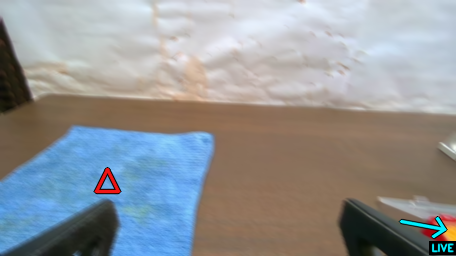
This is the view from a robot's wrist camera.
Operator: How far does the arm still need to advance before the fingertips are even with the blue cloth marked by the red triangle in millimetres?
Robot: about 190 millimetres
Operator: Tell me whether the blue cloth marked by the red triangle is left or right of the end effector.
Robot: left
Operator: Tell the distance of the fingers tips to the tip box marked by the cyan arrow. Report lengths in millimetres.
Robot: about 260 millimetres
